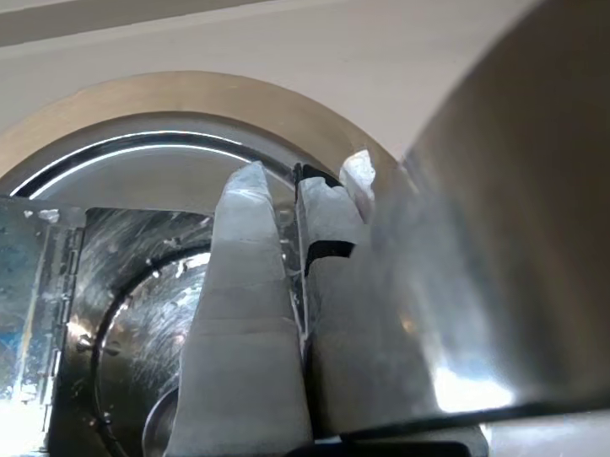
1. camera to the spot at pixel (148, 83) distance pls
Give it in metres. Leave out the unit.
0.290
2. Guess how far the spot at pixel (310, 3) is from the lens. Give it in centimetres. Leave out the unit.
31.4
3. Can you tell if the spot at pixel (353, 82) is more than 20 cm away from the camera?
Yep.
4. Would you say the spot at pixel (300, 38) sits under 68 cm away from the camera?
Yep.
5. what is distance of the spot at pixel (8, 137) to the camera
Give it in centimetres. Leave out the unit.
27.3
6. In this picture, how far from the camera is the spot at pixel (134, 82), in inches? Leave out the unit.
11.4
